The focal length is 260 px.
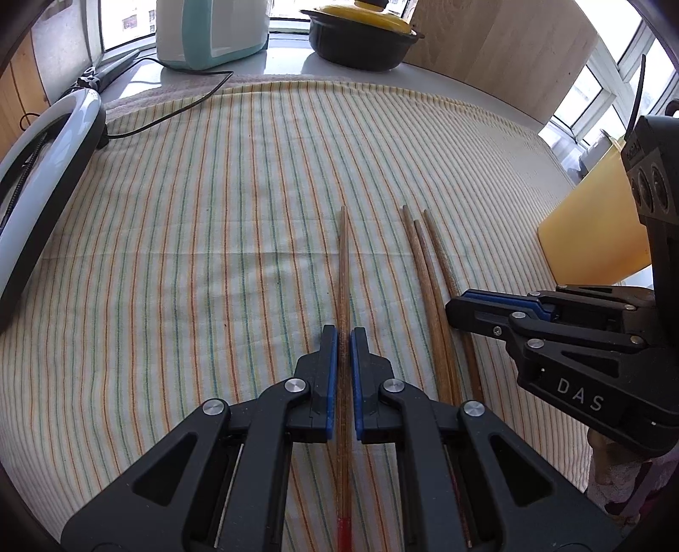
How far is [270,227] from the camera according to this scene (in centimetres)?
14.3

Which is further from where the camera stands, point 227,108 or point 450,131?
point 450,131

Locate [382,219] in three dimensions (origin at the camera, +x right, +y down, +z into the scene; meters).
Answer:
(0.028, -0.031, 0.165)

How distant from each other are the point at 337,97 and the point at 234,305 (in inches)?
8.82

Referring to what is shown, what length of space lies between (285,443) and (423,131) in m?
0.275

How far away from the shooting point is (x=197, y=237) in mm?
129

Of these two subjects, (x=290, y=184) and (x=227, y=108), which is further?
(x=227, y=108)

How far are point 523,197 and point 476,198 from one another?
3.74 inches

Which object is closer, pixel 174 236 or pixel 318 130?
pixel 174 236

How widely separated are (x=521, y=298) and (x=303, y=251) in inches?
4.82

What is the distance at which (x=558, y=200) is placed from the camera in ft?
0.896

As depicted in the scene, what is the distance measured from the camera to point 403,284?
147 millimetres

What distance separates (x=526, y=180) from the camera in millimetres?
260

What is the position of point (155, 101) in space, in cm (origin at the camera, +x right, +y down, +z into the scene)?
(-18.8, -17.1, 17.6)

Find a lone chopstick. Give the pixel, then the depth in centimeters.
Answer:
(344,263), 14.3 centimeters

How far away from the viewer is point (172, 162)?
14.7 centimetres

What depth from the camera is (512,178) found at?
24.7 cm

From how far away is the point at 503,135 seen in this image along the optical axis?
0.306m

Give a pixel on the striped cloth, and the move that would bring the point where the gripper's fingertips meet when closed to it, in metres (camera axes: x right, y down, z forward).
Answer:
[212,212], offset (-0.074, -0.067, 0.007)
